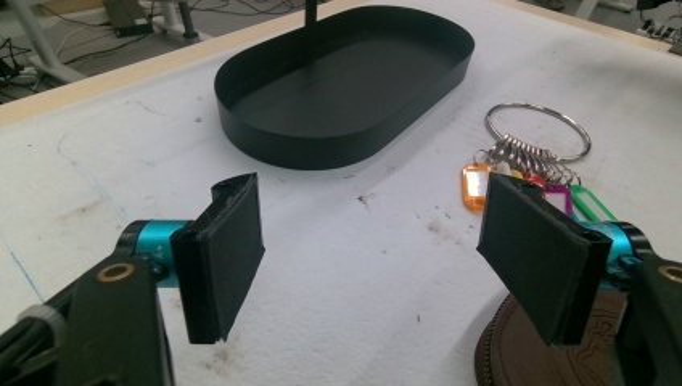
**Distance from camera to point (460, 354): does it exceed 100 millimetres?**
Yes

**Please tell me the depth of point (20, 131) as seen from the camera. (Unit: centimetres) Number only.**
27

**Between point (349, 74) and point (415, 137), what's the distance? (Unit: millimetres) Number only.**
112

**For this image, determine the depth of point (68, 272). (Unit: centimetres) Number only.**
19

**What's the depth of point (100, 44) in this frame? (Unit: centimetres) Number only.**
171

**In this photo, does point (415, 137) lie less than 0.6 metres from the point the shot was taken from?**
Yes

